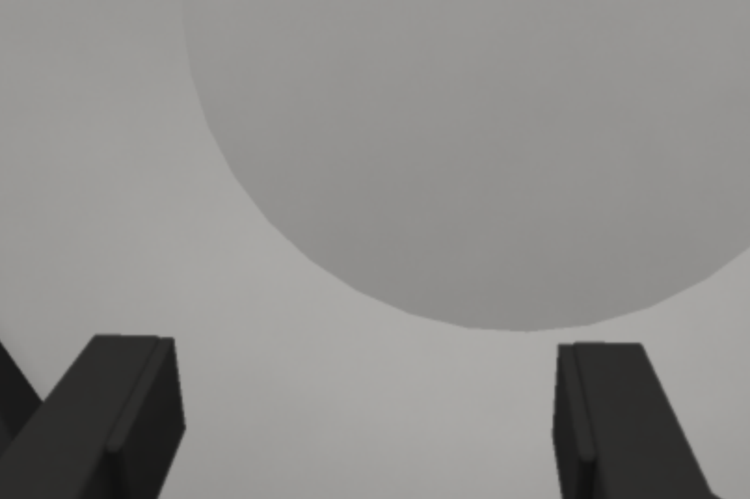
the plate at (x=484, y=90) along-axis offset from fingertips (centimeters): 4.0
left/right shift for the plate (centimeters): right 1.6
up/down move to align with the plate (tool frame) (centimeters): up 2.6
